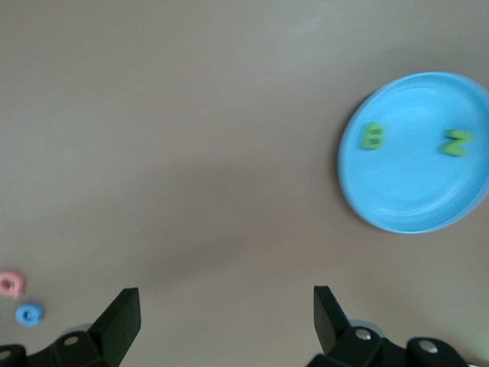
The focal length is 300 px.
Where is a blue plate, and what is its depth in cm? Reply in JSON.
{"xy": [413, 158], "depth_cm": 37.9}
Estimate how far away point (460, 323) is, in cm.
44.6
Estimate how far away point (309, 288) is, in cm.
42.3
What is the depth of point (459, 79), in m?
0.334
